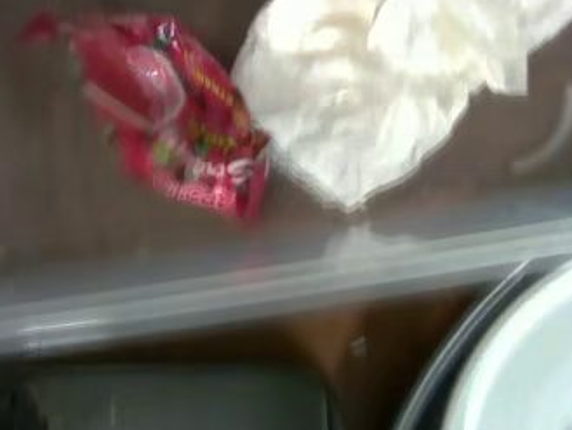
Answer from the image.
The spot at <499, 159> is how far from the camera? about 22.1cm
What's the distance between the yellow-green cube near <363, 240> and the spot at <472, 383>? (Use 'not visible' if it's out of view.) not visible
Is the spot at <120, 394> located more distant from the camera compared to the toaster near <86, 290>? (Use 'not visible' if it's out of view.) not visible
Find the red wrapper. Give the pixel, then the depth in cm. (Use 'not visible' if it's out of view.) <172, 110>, 21.8cm
What's the z-distance of the spot at <242, 208> from the camera? about 22.8cm
